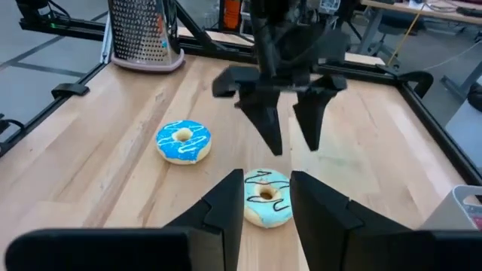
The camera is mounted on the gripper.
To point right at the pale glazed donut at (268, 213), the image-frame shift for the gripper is down.
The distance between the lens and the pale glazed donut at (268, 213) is 294 millimeters.
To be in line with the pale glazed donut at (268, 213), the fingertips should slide 20 millimeters right.
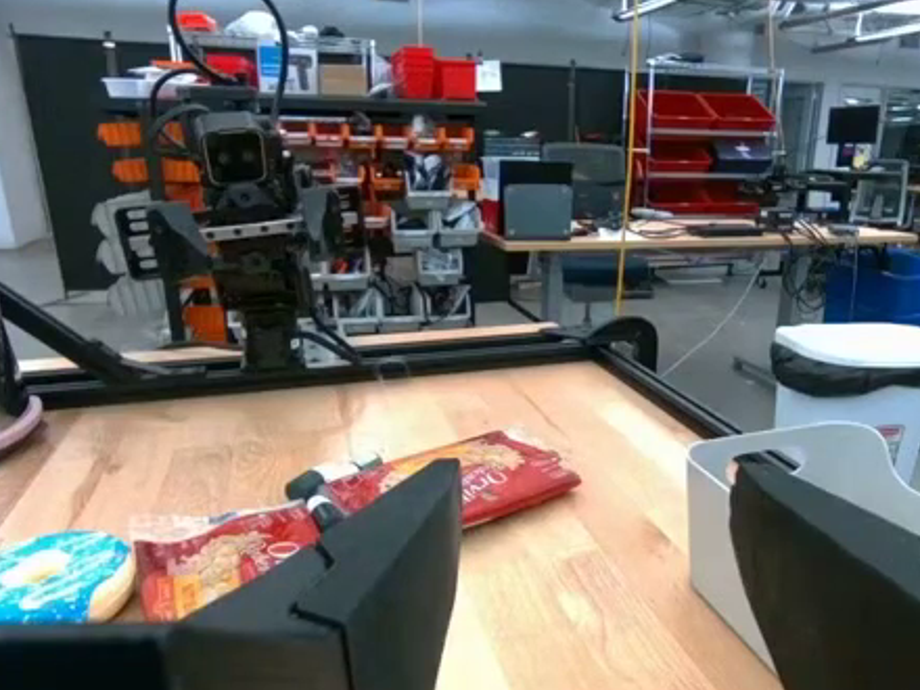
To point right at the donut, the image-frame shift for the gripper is down.
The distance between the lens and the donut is 350 millimeters.
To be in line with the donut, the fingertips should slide 255 millimeters left.
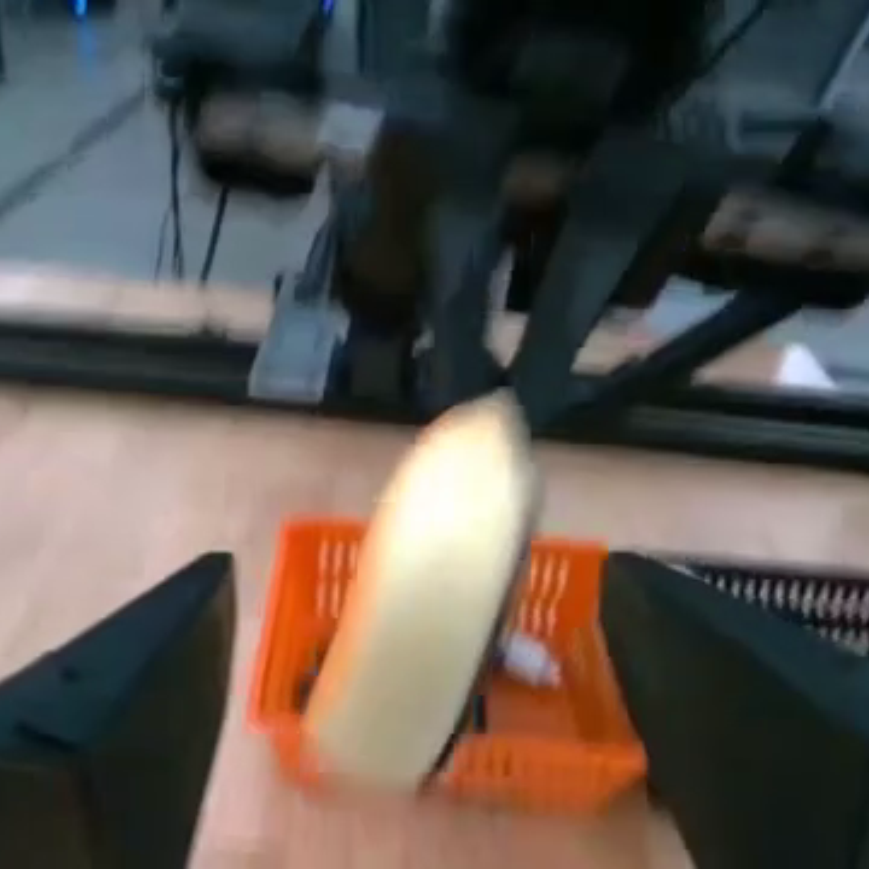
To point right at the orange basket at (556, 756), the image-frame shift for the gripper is down.
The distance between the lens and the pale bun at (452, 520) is 137 millimeters.
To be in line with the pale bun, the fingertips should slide 9 millimeters right.
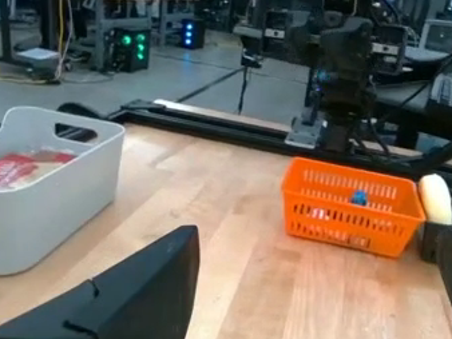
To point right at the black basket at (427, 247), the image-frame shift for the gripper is down.
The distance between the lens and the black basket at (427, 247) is 466 millimeters.
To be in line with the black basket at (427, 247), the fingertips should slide 150 millimeters right.
